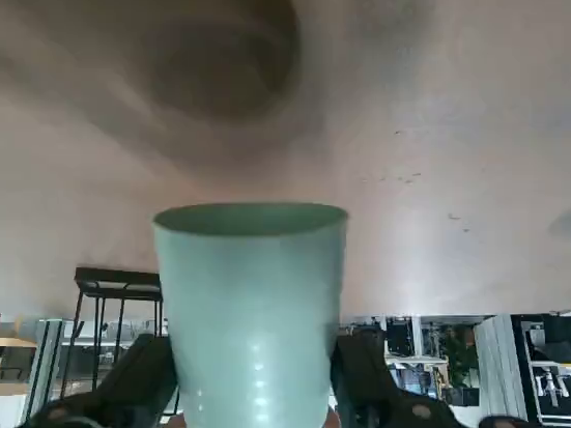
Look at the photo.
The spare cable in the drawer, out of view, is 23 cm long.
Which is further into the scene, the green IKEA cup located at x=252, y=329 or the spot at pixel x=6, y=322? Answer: spot at pixel x=6, y=322
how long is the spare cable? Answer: 23 cm
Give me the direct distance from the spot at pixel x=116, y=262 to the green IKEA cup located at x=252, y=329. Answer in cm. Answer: 34.7
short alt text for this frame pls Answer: Wrist view of a pale green cup in a gripper
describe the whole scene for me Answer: A pale green cup is held between dark gripper fingers in front of a plain, light-coloured surface with a few small dark marks. A black metal frame with thin legs stands to the left. Behind it all is a cluttered room with shelves and some greenery.
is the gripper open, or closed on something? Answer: closed on a cup
